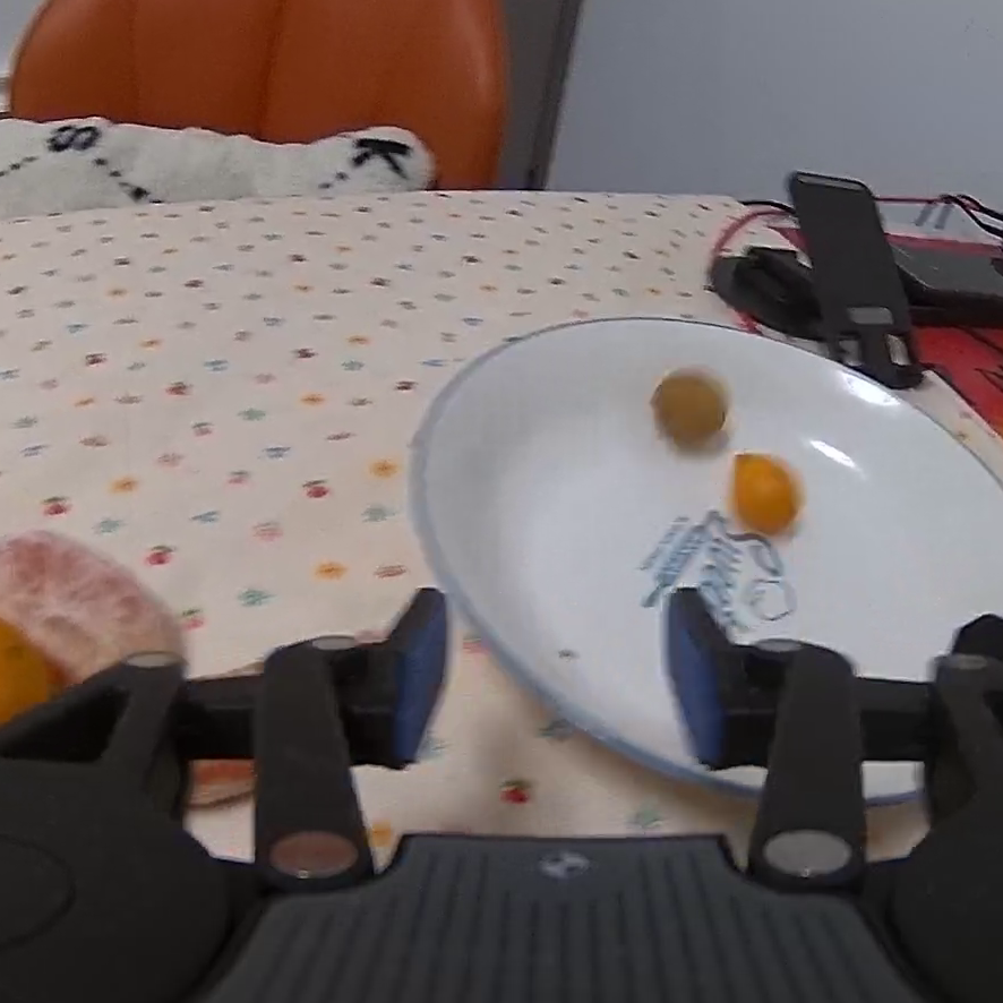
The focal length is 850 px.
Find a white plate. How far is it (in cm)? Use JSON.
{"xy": [556, 512], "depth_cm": 27.7}
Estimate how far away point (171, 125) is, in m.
0.711
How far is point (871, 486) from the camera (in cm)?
30.5
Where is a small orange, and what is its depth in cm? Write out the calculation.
Pixel: (763, 491)
Opposite edges: (766, 455), (766, 534)
Size in the image = 534 - 455 = 79 px
Physical size ≈ 2.7 cm
Depth = focal length * physical size / size in the image = 850 * 2.7 / 79 = 29.1 cm
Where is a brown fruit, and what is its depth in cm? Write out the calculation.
Pixel: (687, 400)
Opposite edges: (662, 379), (718, 435)
Size in the image = sqrt((718 - 662)^2 + (435 - 379)^2) = 79 px
Physical size ≈ 3.0 cm
Depth = focal length * physical size / size in the image = 850 * 3.0 / 79 = 32.3 cm
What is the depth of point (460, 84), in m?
0.662
